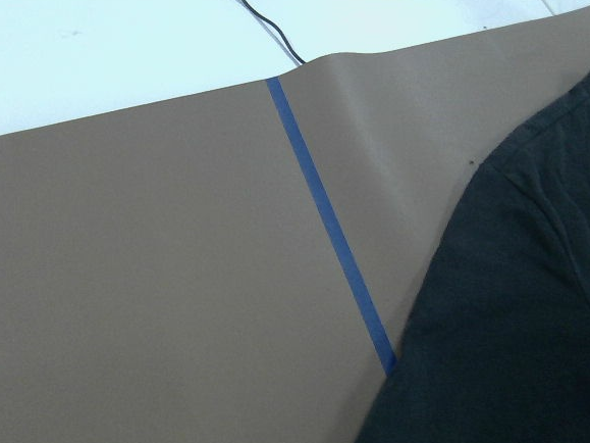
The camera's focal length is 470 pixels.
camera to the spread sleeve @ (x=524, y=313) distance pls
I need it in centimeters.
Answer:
30.7 centimeters
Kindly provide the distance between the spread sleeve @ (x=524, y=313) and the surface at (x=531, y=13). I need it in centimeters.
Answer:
44.9 centimeters
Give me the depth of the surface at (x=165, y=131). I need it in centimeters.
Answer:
34.7 centimeters
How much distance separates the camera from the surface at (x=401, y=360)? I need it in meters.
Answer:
0.287 meters
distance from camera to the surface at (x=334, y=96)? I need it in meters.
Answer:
0.371 meters
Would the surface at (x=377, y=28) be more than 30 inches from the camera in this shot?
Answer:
no
